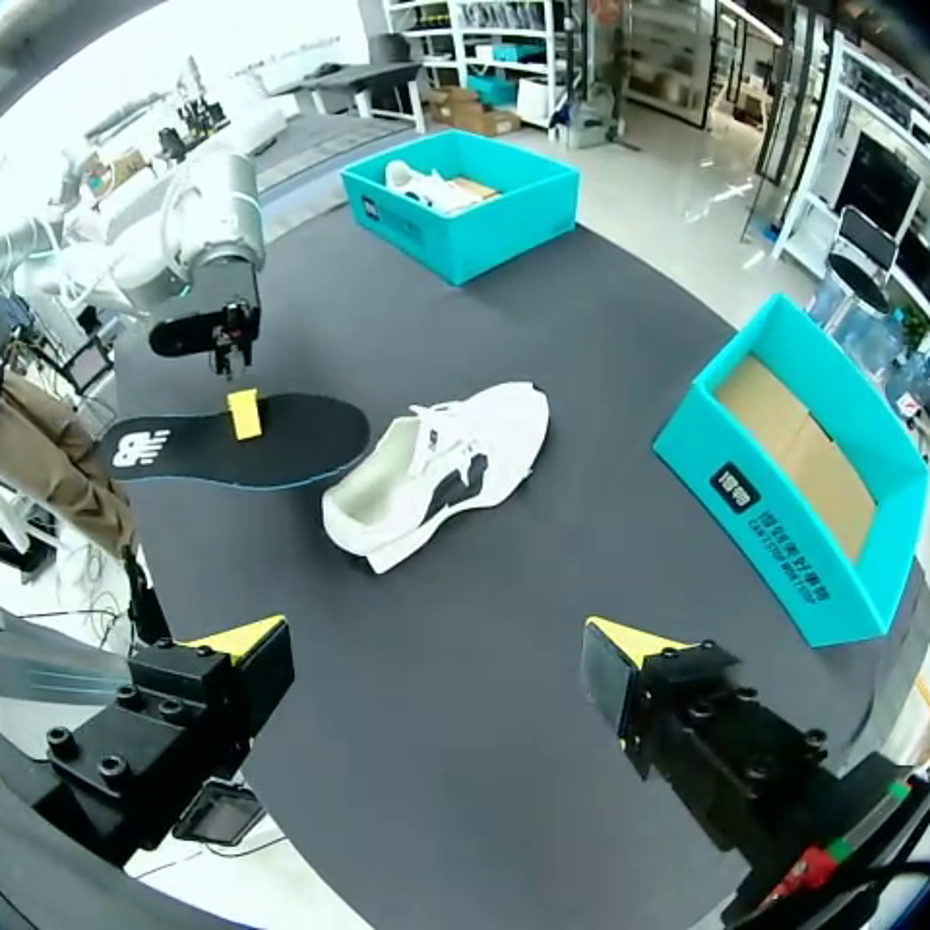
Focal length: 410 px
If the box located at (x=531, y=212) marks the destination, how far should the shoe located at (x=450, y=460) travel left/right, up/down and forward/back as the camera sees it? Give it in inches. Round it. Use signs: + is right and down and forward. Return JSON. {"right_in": 6, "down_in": -17, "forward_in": 7}
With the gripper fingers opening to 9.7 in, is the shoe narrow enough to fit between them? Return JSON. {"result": true}
